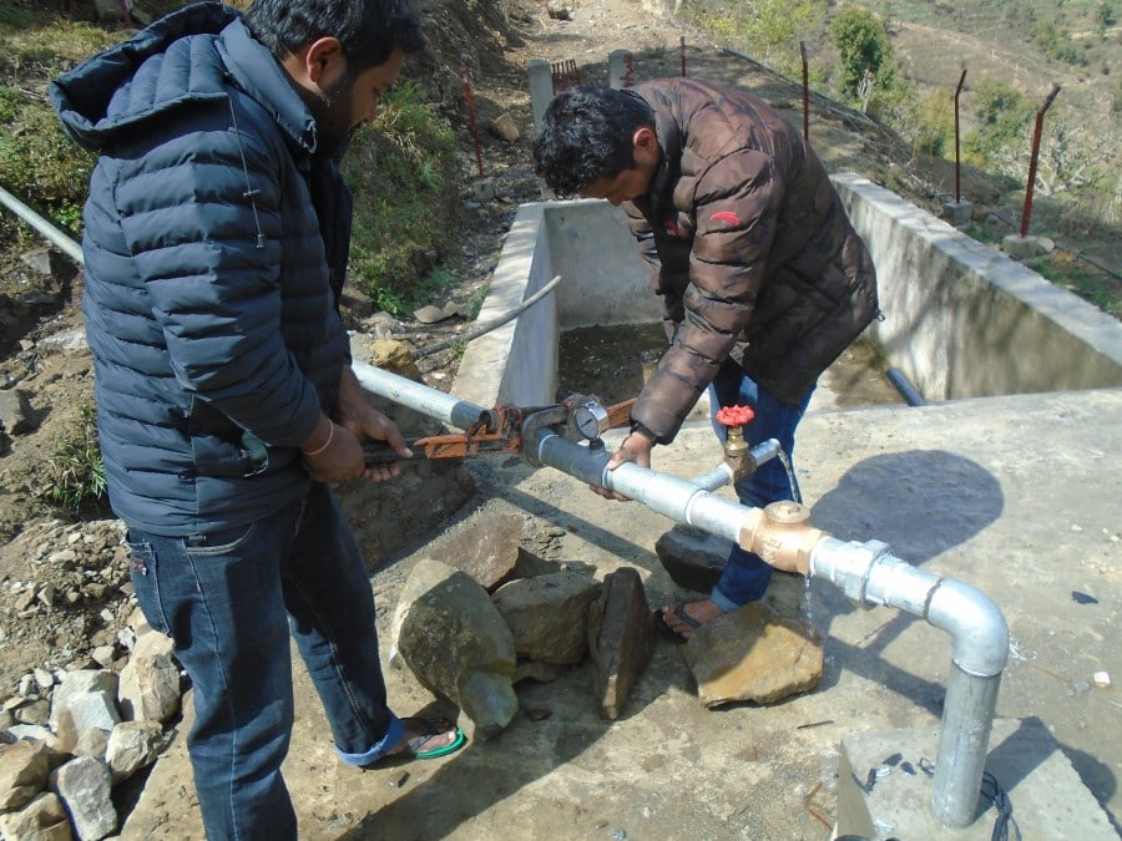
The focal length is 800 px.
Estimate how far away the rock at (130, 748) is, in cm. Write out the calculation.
Endpoints: (120, 722), (120, 783)
Physical size ≈ 17.4 cm
Size in the image = 783 - 722 = 61 px
Depth = focal length · physical size / size in the image = 800 · 17.4 / 61 = 228.2 cm
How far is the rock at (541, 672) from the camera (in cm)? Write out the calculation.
Endpoints: (515, 671), (562, 671)
Physical size ≈ 14.4 cm
Size in the image = 562 - 515 = 47 px
Depth = focal length · physical size / size in the image = 800 · 14.4 / 47 = 245.1 cm
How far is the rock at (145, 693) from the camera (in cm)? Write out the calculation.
Endpoints: (157, 653), (157, 723)
Physical size ≈ 21.1 cm
Size in the image = 723 - 653 = 70 px
Depth = focal length · physical size / size in the image = 800 · 21.1 / 70 = 241.1 cm
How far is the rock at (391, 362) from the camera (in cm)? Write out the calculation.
Endpoints: (369, 348), (418, 366)
Physical size ≈ 21.4 cm
Size in the image = √((418 - 369)² + (366 - 348)²) = 52 px
Depth = focal length · physical size / size in the image = 800 · 21.4 / 52 = 329.2 cm
